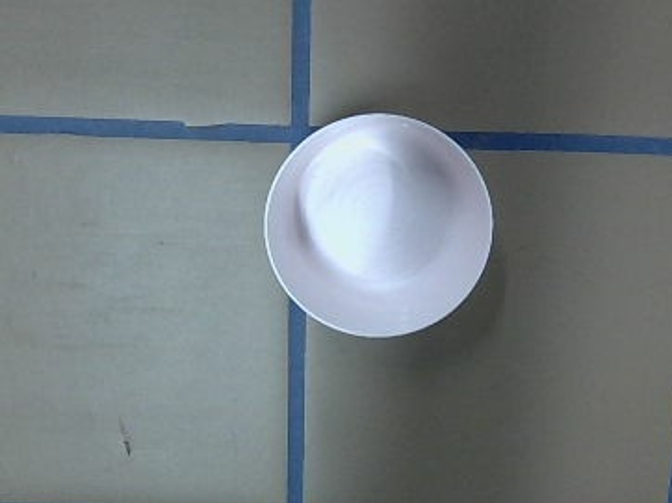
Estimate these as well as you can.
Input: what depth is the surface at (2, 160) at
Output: 0.488 metres or so.
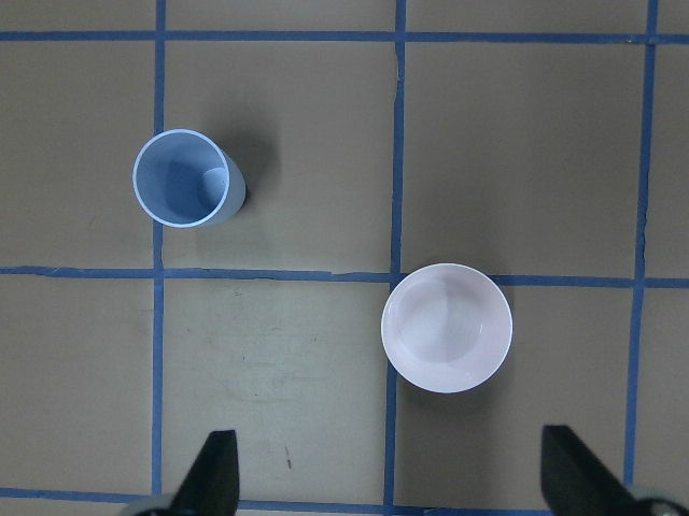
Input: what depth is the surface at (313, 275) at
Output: 0.499 metres or so.
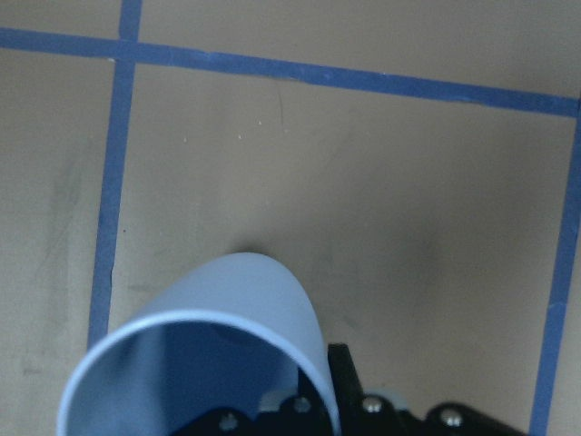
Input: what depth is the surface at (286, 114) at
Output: 0.212 metres or so.
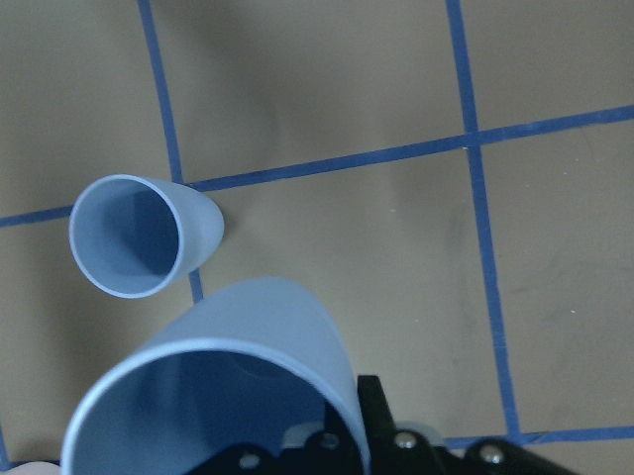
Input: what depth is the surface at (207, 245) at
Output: 0.335 metres or so.
